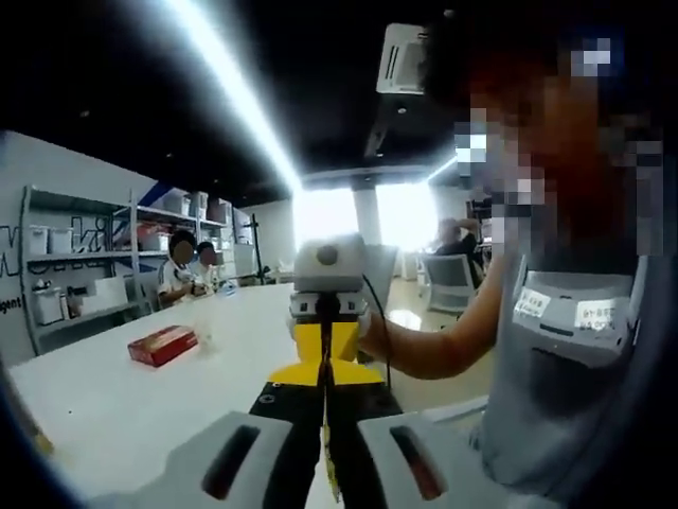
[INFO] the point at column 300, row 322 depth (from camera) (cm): 20.4
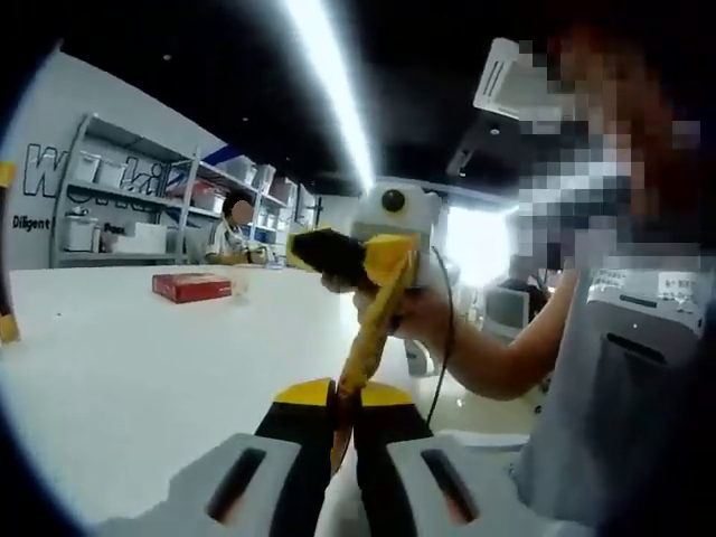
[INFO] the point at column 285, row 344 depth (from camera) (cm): 41.9
